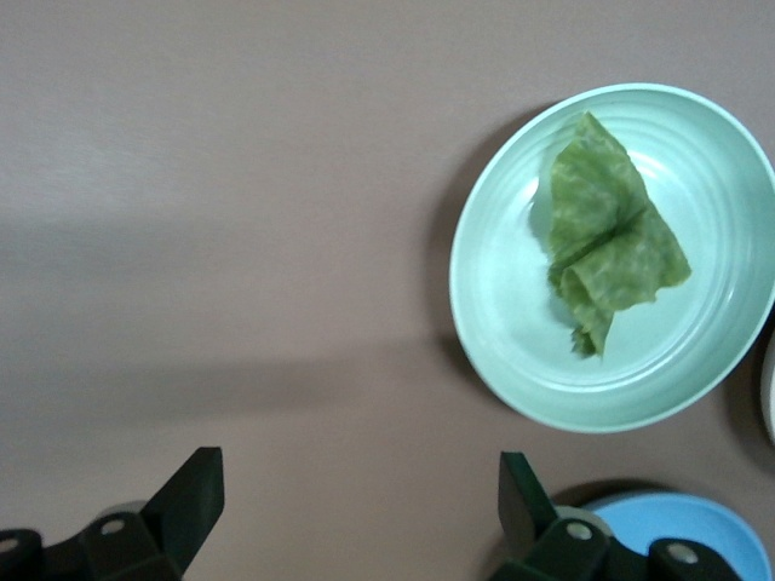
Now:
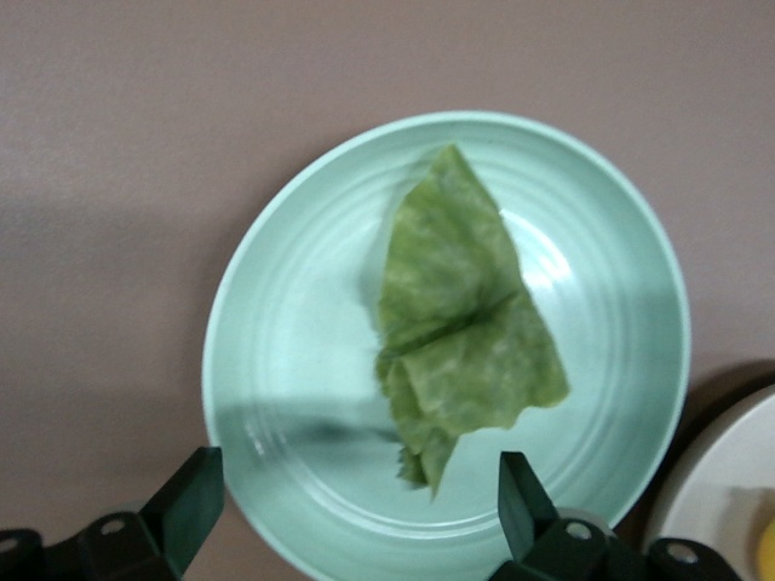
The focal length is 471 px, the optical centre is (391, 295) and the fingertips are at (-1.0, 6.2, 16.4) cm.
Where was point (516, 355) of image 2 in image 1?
[650, 251]
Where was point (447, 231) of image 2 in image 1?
[590, 174]
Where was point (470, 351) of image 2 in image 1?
[619, 254]
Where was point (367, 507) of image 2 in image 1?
[555, 374]
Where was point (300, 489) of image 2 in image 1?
[511, 367]
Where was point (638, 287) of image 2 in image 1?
[738, 186]
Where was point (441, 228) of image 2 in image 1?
[585, 173]
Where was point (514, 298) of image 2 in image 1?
[644, 212]
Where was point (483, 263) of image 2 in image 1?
[619, 191]
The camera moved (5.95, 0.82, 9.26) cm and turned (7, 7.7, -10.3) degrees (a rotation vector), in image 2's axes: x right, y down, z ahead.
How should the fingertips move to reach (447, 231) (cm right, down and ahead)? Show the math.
Same point in image 1: (590, 174)
Lens distortion: small
Corrected for the turn = (590, 174) rotated by (-7, -7.7, 10.3) degrees = (528, 267)
Shift in x = 528 - 447 = 81 px
Pixels from centre = 528 - 391 = 137 px
Depth = (focal length * move right - pixels from centre * move ahead) / shift = (471 * 5.95 - 137 * 9.26) / 81 = (2802.45 - 1268.62) / 81 = 1533.83 / 81 = 18.9 cm
Right of the camera = (x - centre x) * depth / focal length = (447 - 391) * 18.9 / 471 = 2.2 cm
Down from the camera = (y - centre y) * depth / focal length = (231 - 295) * 18.9 / 471 = -2.6 cm
From the fingertips = (right, down, depth) - fingertips = (2.2, -2.6, 18.9) - (-1.0, 6.2, 16.4) = (3.2, -8.8, 2.5) cm
Between the fingers? no
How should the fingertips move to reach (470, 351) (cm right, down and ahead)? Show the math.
Same point in image 1: (619, 254)
Lens distortion: small
Corrected for the turn = (619, 254) rotated by (-7, -7.7, 10.3) degrees = (544, 346)
Shift in x = 544 - 470 = 74 px
Pixels from centre = 544 - 391 = 153 px
Depth = (focal length * move right - pixels from centre * move ahead) / shift = (471 * 5.95 - 153 * 9.26) / 74 = (2802.45 - 1416.78) / 74 = 1385.67 / 74 = 18.7 cm
Right of the camera = (x - centre x) * depth / focal length = (470 - 391) * 18.7 / 471 = 3.1 cm
Down from the camera = (y - centre y) * depth / focal length = (351 - 295) * 18.7 / 471 = 2.2 cm
From the fingertips = (right, down, depth) - fingertips = (3.1, 2.2, 18.7) - (-1.0, 6.2, 16.4) = (4.1, -4.0, 2.3) cm
Between the fingers? no
